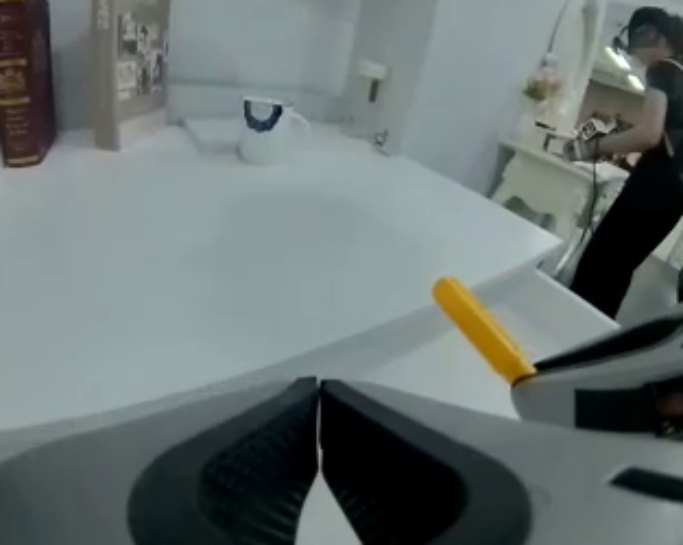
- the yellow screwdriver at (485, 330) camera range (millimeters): 186
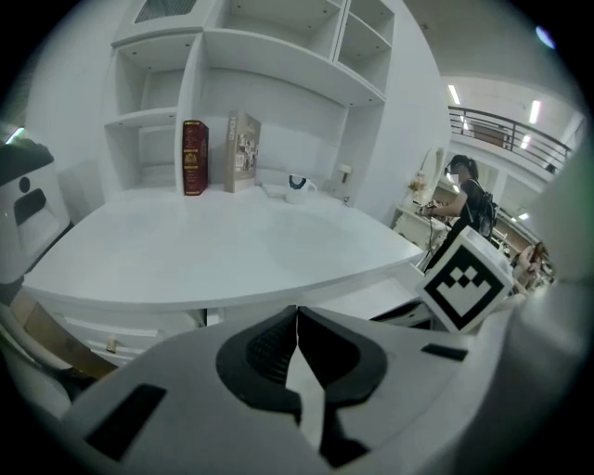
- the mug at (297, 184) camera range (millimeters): 433
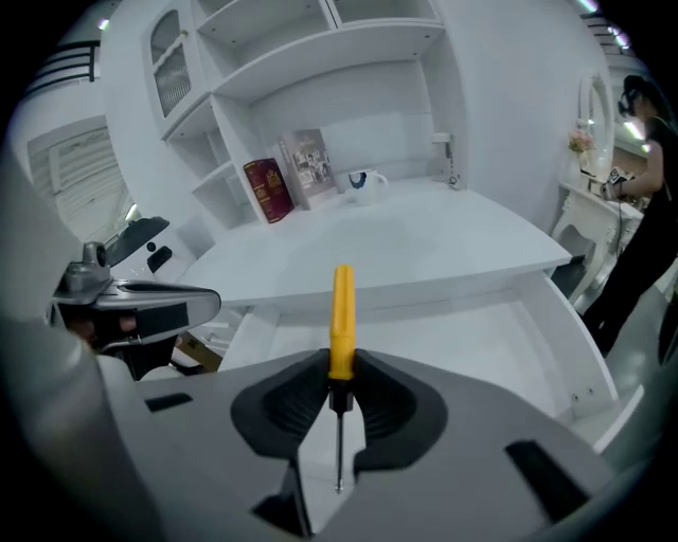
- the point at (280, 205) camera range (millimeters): 563
